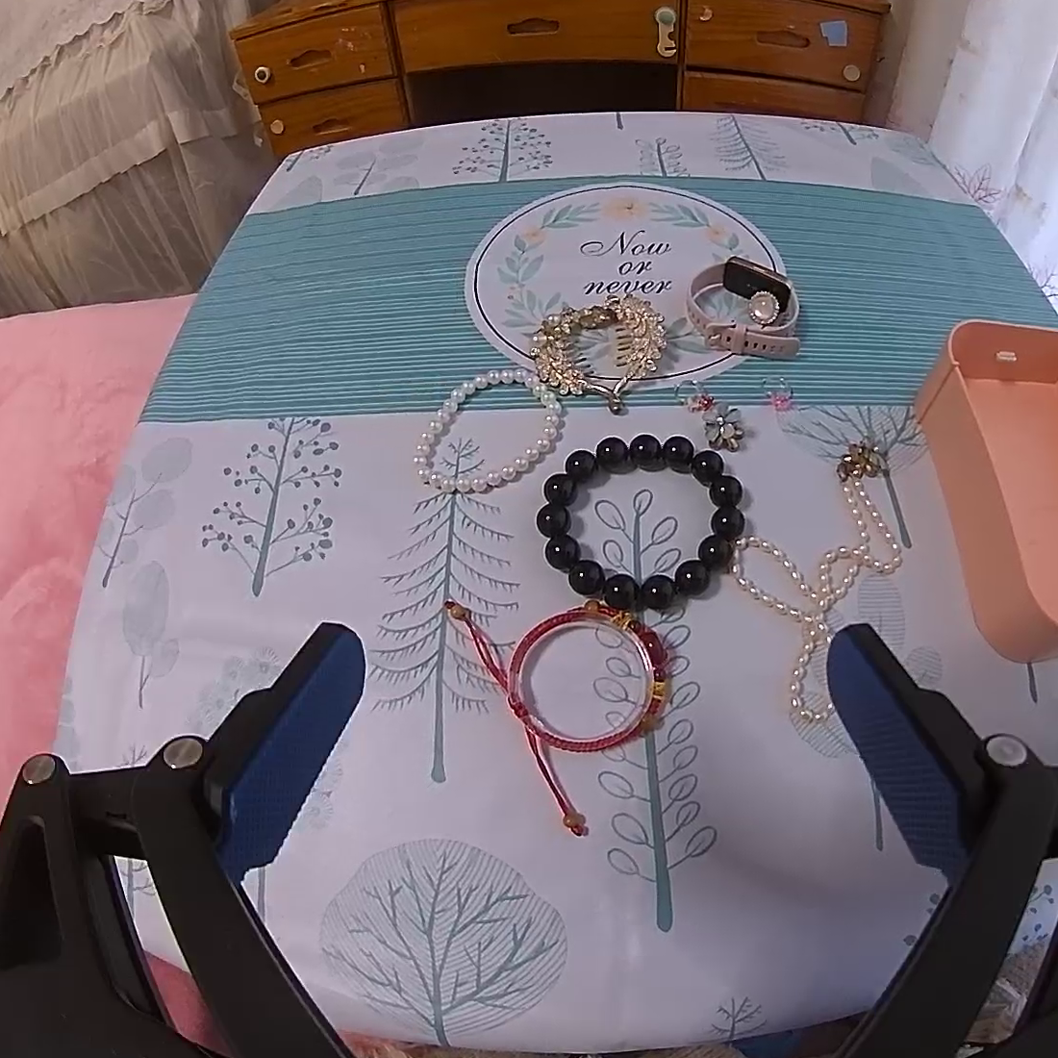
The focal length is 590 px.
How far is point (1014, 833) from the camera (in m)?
0.047
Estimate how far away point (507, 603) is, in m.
0.242
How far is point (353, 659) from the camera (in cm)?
10.2
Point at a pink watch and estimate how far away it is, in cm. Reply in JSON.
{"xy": [765, 289], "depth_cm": 32.5}
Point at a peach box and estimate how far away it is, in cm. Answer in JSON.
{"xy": [1053, 496], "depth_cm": 25.5}
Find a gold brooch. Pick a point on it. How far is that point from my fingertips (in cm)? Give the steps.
Where the fingertips would meet: pixel (595, 607), depth ~ 13.1 cm
Gold brooch: pixel (642, 332), depth ~ 31.2 cm
Ahead = object depth - fingertip depth = 31.2 - 13.1 = 18.1 cm
Right of the fingertips ~ 2.4 cm
Down from the fingertips ~ -9.9 cm
Total distance = sqrt(ahead**2 + right**2 + down**2) = sqrt(18.1**2 + 2.4**2 + (-9.9)**2) = 20.8 cm
